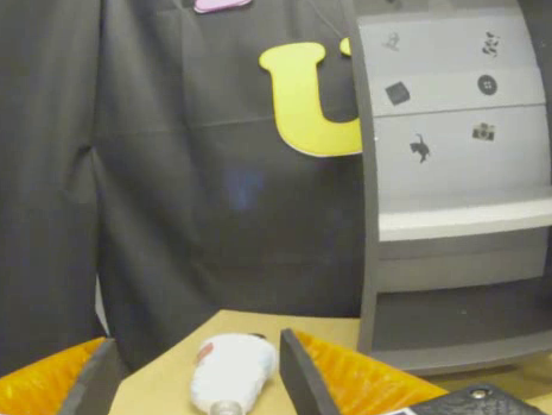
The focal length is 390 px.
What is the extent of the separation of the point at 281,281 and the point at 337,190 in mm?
293

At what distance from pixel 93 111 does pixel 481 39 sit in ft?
3.416

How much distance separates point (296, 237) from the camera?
3.060 feet

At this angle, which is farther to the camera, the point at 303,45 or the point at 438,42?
the point at 303,45

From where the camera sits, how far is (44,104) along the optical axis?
0.845 m

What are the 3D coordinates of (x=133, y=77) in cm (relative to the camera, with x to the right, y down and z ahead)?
(-39.9, -41.4, 96.2)

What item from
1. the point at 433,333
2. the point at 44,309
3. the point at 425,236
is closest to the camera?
the point at 425,236

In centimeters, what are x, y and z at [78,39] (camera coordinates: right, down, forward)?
(-58.5, -56.7, 92.5)

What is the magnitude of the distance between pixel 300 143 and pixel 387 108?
254 millimetres

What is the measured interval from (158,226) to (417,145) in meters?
0.699

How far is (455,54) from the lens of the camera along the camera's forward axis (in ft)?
2.092

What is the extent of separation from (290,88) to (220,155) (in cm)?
26.0

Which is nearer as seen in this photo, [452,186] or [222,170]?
[452,186]

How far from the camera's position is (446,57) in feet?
2.111

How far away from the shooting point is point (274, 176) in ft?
3.014

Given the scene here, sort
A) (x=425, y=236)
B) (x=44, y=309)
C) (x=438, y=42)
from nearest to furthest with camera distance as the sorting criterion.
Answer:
(x=425, y=236) < (x=438, y=42) < (x=44, y=309)

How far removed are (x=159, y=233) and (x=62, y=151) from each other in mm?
375

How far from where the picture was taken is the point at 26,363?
75.6 cm

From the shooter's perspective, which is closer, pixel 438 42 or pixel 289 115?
pixel 438 42

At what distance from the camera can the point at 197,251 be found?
39.30 inches

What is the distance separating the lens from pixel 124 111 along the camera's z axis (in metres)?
0.978

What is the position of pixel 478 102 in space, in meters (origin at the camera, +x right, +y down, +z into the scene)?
(0.407, -0.206, 0.642)

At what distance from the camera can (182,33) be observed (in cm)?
94.3
